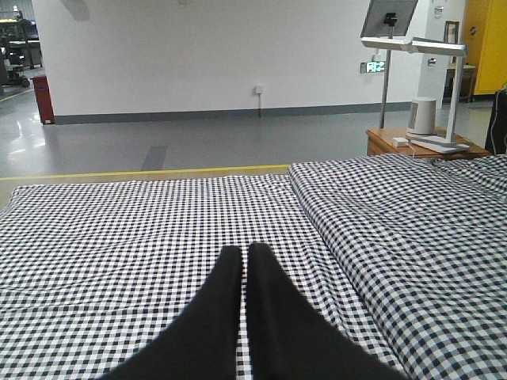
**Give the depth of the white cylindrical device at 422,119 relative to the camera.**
1.919 meters

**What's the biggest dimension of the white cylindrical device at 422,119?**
0.178 meters

